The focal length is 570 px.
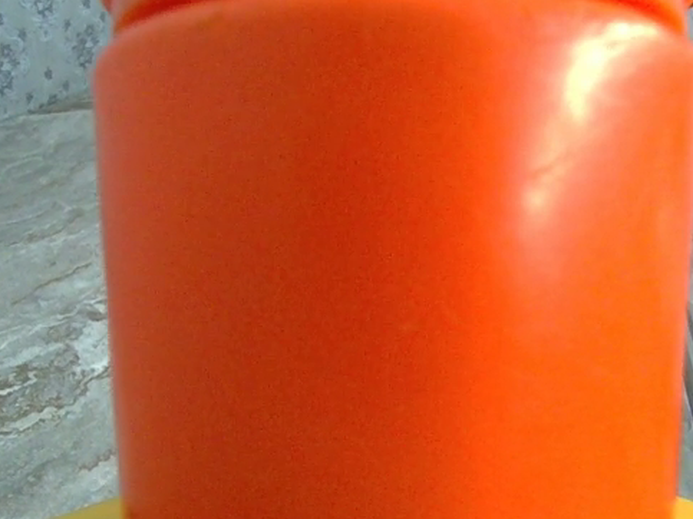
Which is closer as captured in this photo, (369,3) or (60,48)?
(369,3)

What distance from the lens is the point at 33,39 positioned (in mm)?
580

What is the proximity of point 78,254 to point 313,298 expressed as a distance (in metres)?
0.445

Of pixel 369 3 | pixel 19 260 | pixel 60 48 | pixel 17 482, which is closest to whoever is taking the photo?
pixel 369 3

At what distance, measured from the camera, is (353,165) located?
0.142 ft

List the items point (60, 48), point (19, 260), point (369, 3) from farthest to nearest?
point (60, 48) > point (19, 260) > point (369, 3)

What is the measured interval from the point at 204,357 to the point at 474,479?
0.025 metres

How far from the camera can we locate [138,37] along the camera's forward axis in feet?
0.167

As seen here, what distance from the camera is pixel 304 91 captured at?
4.4 centimetres

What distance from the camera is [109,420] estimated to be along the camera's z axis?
0.341 m

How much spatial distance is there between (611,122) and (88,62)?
726mm

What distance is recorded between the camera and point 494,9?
0.139 feet

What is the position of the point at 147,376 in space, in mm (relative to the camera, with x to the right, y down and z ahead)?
(-18, 11, 53)

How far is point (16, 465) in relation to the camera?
1.003 feet

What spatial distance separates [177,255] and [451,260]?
0.076ft

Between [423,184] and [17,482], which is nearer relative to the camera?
[423,184]

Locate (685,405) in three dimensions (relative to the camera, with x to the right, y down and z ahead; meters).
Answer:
(0.327, 0.140, 0.511)

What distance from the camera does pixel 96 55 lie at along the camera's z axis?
2.213 feet

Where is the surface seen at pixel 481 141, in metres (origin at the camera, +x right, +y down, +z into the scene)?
(0.010, -0.009, 0.043)

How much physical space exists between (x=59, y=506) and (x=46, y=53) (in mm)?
483

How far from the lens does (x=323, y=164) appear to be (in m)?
0.044
